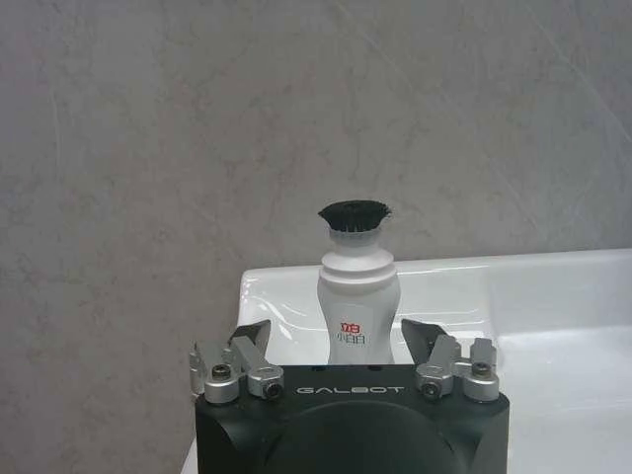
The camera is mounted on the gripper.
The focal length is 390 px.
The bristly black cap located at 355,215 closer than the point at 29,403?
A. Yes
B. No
A. Yes
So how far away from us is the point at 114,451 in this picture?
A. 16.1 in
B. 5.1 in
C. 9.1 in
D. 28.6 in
A. 16.1 in
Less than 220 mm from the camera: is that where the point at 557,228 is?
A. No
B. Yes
A. No
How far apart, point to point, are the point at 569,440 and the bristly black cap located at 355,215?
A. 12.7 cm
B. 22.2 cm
B. 22.2 cm
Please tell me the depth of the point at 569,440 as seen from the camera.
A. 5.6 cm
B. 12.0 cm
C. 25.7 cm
C. 25.7 cm
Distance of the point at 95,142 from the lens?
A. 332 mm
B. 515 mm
A. 332 mm
